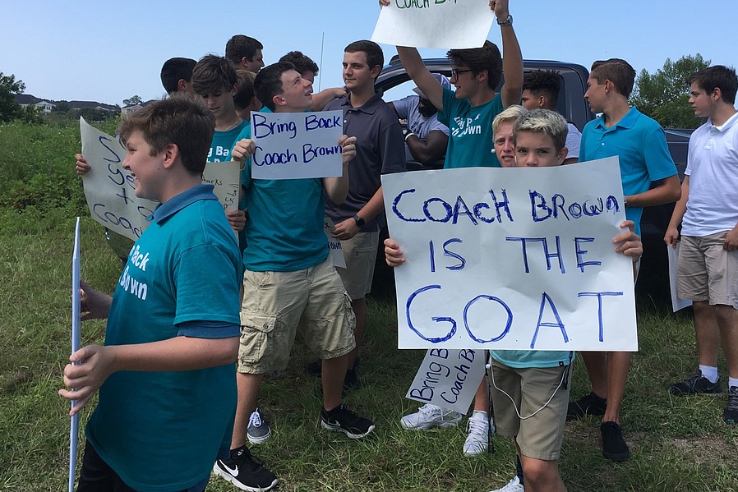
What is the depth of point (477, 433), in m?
3.170
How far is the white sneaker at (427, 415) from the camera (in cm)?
339.3
